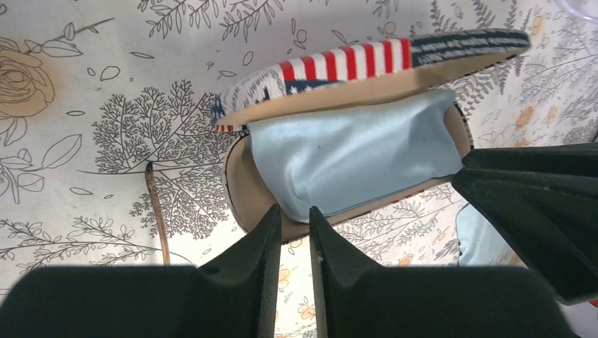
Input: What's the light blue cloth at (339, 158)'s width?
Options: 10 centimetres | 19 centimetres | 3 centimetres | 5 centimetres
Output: 5 centimetres
